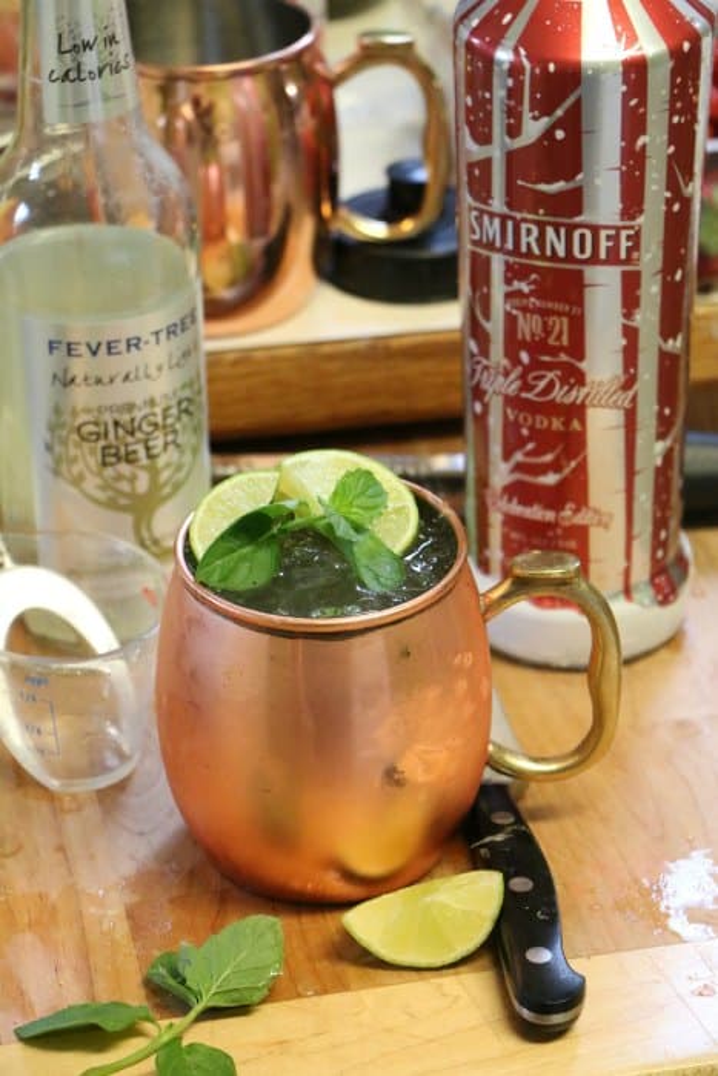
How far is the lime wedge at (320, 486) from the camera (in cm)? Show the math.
Endpoints: (281, 462), (418, 530)
Real size ≈ 4.1 cm
Size in the image = sqrt((418 - 281)^2 + (530 - 462)^2) = 153 px
Focal length ≈ 2680 px
Depth = focal length * real size / size in the image = 2680 * 4.1 / 153 = 71.8 cm
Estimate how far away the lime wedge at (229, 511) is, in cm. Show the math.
Endpoints: (189, 544), (278, 472)
Real size ≈ 3.0 cm
Size in the image = sqrt((278 - 189)^2 + (544 - 472)^2) = 114 px
Depth = focal length * real size / size in the image = 2680 * 3.0 / 114 = 70.5 cm
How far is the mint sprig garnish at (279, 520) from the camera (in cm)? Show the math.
Endpoints: (196, 568), (404, 565)
Real size ≈ 5.3 cm
Size in the image = sqrt((404 - 196)^2 + (568 - 565)^2) = 208 px
Depth = focal length * real size / size in the image = 2680 * 5.3 / 208 = 68.3 cm
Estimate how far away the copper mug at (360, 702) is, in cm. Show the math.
Endpoints: (156, 694), (620, 694)
Real size ≈ 11.9 cm
Size in the image = 620 - 156 = 464 px
Depth = focal length * real size / size in the image = 2680 * 11.9 / 464 = 68.7 cm
